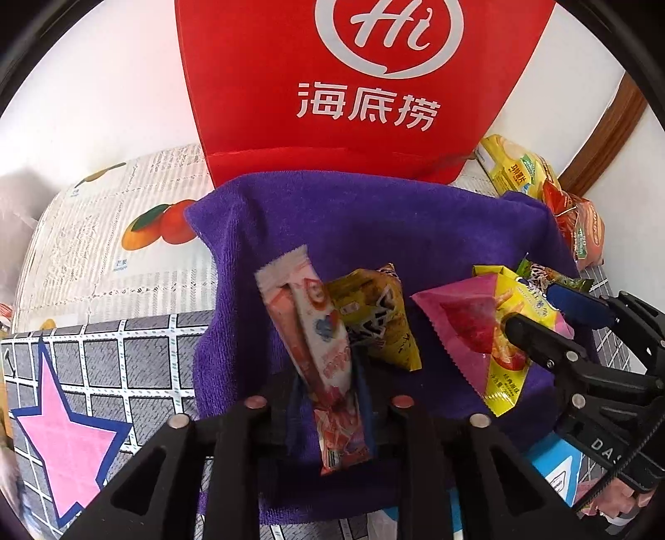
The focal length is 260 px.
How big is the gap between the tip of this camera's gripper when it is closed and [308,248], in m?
0.08

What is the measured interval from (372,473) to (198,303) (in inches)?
6.03

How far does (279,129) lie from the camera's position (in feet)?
0.47

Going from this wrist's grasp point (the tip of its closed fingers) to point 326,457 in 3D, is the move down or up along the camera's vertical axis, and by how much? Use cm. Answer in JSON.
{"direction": "down", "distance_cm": 4.5}

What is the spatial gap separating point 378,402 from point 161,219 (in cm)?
21.3

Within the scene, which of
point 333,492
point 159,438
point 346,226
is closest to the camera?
point 159,438

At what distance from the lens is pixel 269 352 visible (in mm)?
142

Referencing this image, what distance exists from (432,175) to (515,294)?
132 millimetres

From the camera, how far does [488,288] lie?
0.439ft

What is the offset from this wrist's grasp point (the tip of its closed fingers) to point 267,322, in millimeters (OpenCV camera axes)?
(-36, -15, 18)

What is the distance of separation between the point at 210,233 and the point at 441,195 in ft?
0.58

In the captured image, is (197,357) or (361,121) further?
(361,121)

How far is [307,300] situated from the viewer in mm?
90

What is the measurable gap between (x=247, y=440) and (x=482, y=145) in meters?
0.39

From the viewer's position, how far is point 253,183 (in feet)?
0.52

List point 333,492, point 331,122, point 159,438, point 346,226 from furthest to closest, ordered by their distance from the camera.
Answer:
point 346,226 → point 331,122 → point 333,492 → point 159,438

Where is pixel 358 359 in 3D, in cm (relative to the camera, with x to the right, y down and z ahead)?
(1.3, 3.0, 10.5)

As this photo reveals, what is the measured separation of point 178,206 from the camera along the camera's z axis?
0.618ft

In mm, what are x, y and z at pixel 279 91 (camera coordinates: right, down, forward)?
(-29, -116, 116)

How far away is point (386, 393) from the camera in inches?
3.28

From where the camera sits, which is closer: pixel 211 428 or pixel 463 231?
pixel 211 428

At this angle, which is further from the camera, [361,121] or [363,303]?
[361,121]

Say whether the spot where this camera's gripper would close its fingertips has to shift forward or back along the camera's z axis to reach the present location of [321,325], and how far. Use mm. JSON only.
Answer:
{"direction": "back", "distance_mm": 38}

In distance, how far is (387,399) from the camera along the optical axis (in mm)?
80

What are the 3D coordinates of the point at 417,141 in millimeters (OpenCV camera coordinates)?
(67, -111, 161)

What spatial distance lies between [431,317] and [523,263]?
0.13 m

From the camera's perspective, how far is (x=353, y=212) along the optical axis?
179 millimetres
